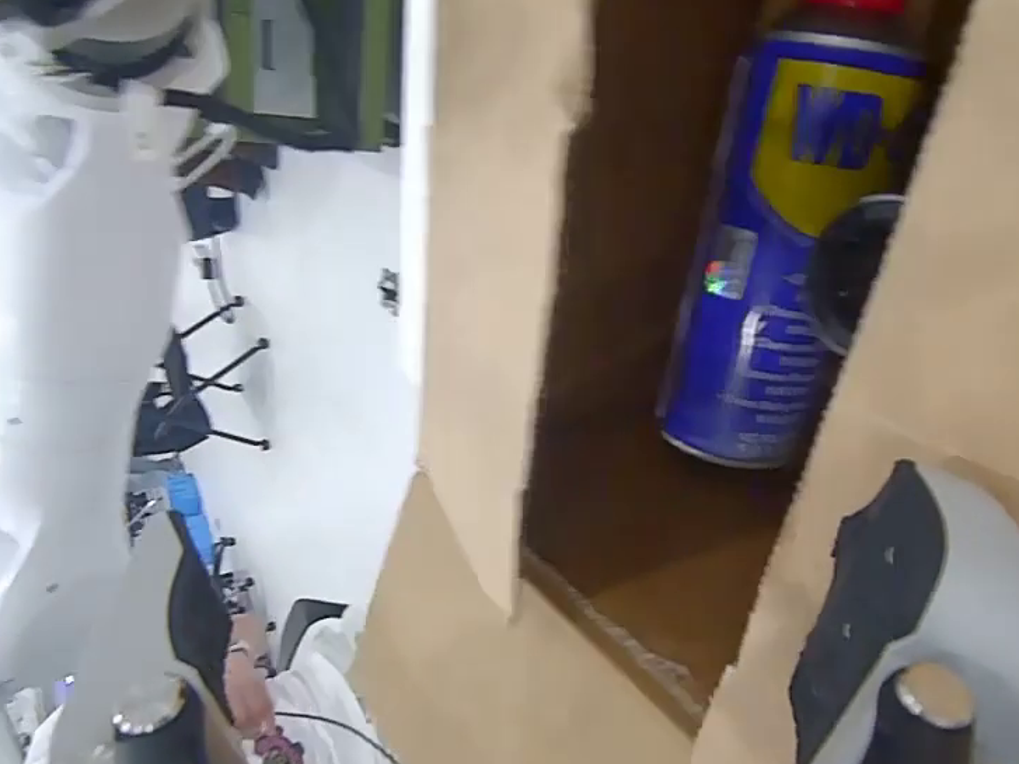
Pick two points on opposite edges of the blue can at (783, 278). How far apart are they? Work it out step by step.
Physical size ≈ 15.6 cm
Endpoints: (740, 465), (844, 17)
Size in the image = sqrt((844 - 740)^2 + (465 - 17)^2) = 460 px
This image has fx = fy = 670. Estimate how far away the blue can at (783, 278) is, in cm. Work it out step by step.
Depth = focal length * physical size / size in the image = 670 * 15.6 / 460 = 22.7 cm
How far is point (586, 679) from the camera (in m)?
0.212
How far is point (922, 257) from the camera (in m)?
0.112
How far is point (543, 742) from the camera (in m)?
0.228
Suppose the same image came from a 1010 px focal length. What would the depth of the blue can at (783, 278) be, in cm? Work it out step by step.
Depth = focal length * physical size / size in the image = 1010 * 15.6 / 460 = 34.3 cm
